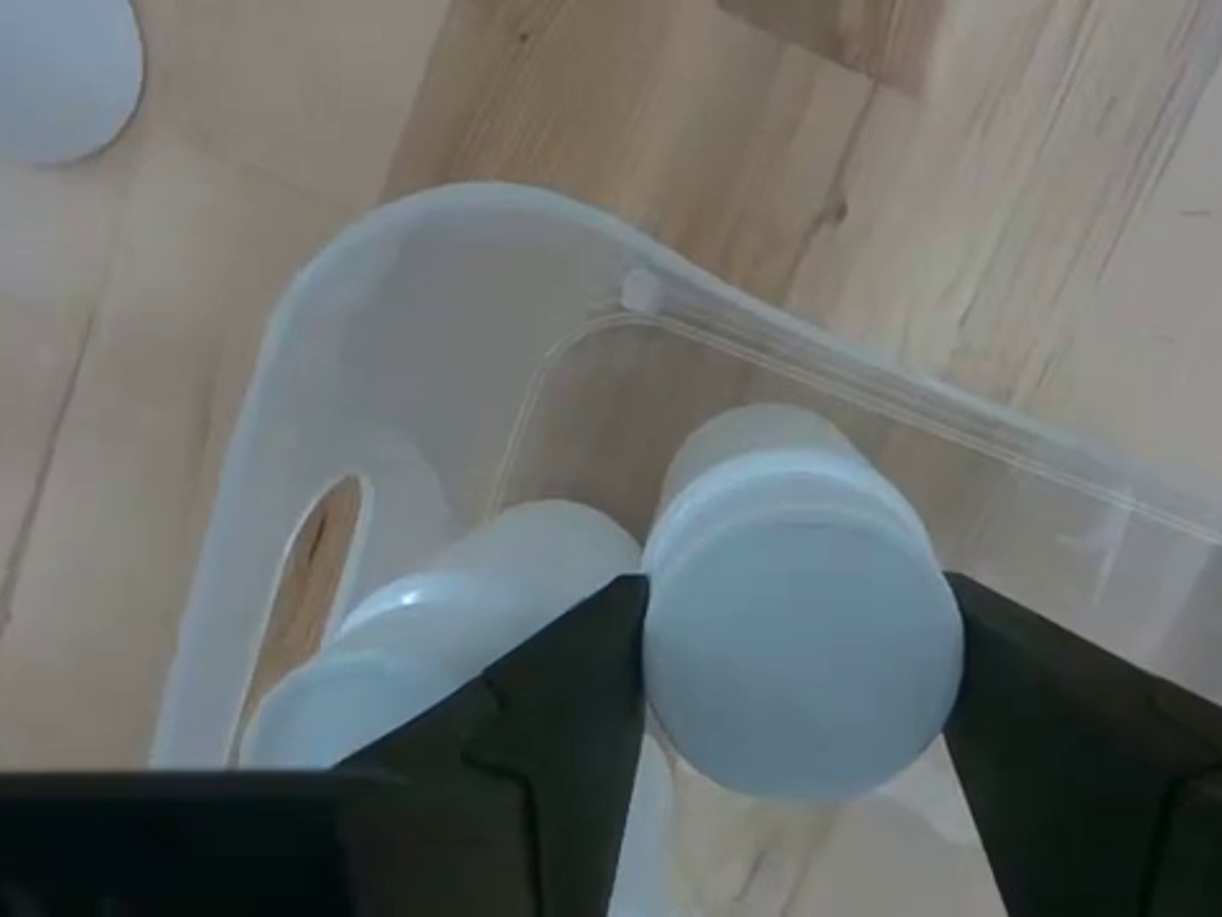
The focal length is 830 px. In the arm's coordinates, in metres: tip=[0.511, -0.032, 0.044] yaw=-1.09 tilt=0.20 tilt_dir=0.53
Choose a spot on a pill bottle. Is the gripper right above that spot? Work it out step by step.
Pill bottle: at (800, 625)
Going straight down, the gripper lands at: (787, 608)
Error right in the picture: about 0.000 m
Error up in the picture: about 0.004 m
Picture right, in the arm's axes = (cos(yaw), sin(yaw)) = (cos(-1.09), sin(-1.09)) = (0.462, -0.887)
Picture up, in the arm's axes = (-sin(yaw), cos(yaw)) = (0.887, 0.462)
Move = error right * picture right + error up * picture up = 0.000 * (0.462, -0.887) + 0.004 * (0.887, 0.462) = (0.004, 0.002) m
Goal = tip + move = (0.511, -0.032) + (0.004, 0.002) = (0.515, -0.030) m
Distance to move = sqrt(0.004^2 + 0.002^2) = 0.004 m
Lined up (within 0.02 m)? 0.004 < 0.02, so yes
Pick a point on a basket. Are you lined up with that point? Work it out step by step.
Basket: at (403, 332)
Going straight down, the gripper lands at: (787, 608)
Error right in the picture: about -0.068 m
Error up in the picture: about 0.036 m
Picture right, in the arm's axes = (cos(yaw), sin(yaw)) = (cos(-1.09), sin(-1.09)) = (0.462, -0.887)
Picture up, in the arm's axes = (-sin(yaw), cos(yaw)) = (0.887, 0.462)
Move = error right * picture right + error up * picture up = -0.068 * (0.462, -0.887) + 0.036 * (0.887, 0.462) = (0.001, 0.077) m
Goal = tip + move = (0.511, -0.032) + (0.001, 0.077) = (0.512, 0.045) m
Distance to move = sqrt(0.001^2 + 0.077^2) = 0.077 m
Lined up (within 0.02 m)? 0.077 >= 0.02, so no
